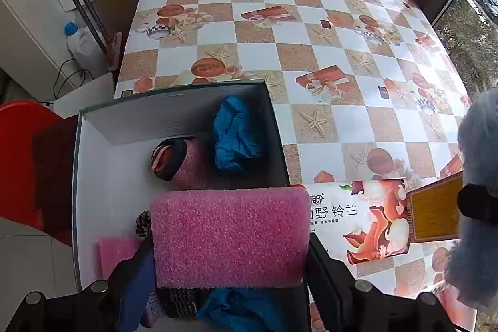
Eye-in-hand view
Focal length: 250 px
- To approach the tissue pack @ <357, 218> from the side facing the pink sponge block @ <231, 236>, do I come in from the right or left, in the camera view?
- Left.
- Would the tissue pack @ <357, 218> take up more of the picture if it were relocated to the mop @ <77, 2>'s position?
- No.
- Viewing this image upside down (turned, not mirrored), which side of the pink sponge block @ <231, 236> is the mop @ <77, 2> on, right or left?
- Right.
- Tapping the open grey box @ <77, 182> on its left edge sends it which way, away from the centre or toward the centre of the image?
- Toward the centre.
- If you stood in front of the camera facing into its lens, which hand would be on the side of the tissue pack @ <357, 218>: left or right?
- Left.
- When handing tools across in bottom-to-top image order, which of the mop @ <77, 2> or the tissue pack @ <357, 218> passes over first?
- The tissue pack.
